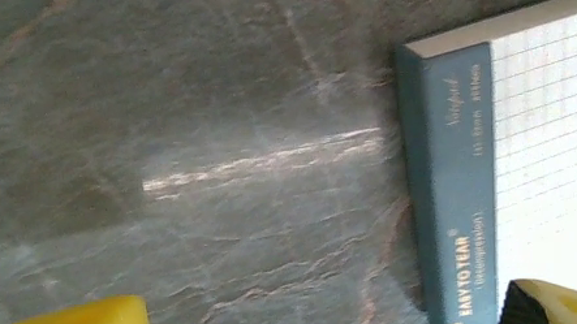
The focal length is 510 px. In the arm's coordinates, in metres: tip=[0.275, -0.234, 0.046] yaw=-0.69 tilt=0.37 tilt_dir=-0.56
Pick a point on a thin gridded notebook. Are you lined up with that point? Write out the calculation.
Thin gridded notebook: at (572, 122)
Where the gripper would land: (275, 213)
Offset right in the picture ≈ 0.069 m
Offset up in the picture ≈ 0.018 m
Picture right, in the arm's axes = (cos(yaw), sin(yaw)) = (cos(-0.69), sin(-0.69)) = (0.771, -0.637)
Picture up, in the arm's axes = (-sin(yaw), cos(yaw)) = (0.637, 0.771)
Move = offset right × picture right + offset up × picture up = 0.069 × (0.771, -0.637) + 0.018 × (0.637, 0.771) = (0.065, -0.030) m
Target = tip + move = (0.275, -0.234) + (0.065, -0.030) = (0.340, -0.264) m
Length of the move = √(0.065² + (-0.030)²) = 0.072 m
Lined up (within 0.02 m)? 0.072 ≥ 0.02, so no
